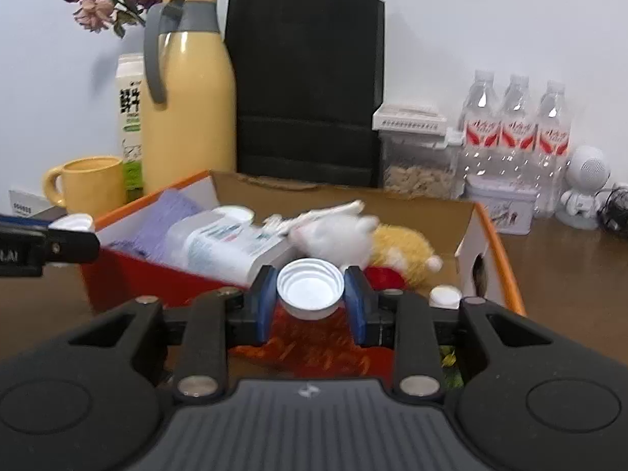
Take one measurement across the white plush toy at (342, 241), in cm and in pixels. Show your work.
Real size ≈ 6.3 cm
Edge pixels: (288, 238), (373, 243)
Size in the image = sqrt((373 - 288)^2 + (243 - 238)^2) = 85 px
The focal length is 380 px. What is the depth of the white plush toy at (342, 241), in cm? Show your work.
Depth = focal length * real size / size in the image = 380 * 6.3 / 85 = 28.2 cm
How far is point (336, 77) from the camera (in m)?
0.522
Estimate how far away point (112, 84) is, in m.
0.776
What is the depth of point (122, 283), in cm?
25.0
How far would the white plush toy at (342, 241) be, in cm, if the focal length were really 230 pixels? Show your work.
Depth = focal length * real size / size in the image = 230 * 6.3 / 85 = 17.0 cm
